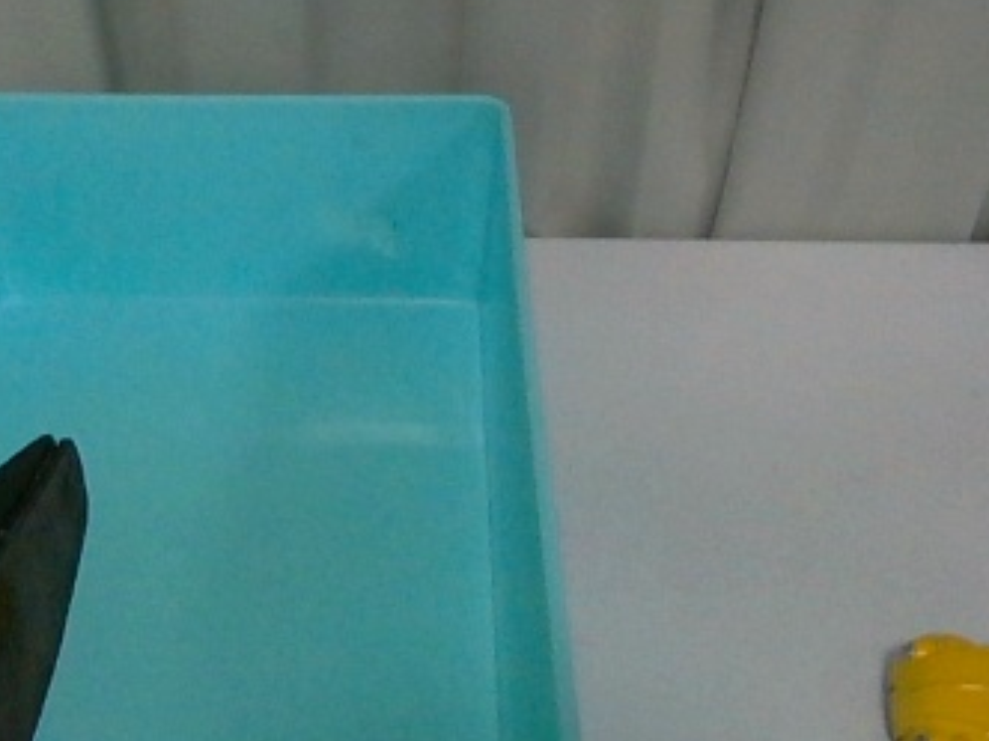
(1) how much up/down does the arm need to go, in the gripper frame, to face the yellow beetle toy located at (981,724) straight on
Solution: About 8.9 inches down.
(2) Where along the depth axis is the turquoise box located at (233,540), counting from the camera?
Solution: Roughly 16.9 inches.
(3) How far forward until the jaws are level with the yellow beetle toy located at (981,724)?
Solution: Roughly 5.3 inches ahead of the tips.
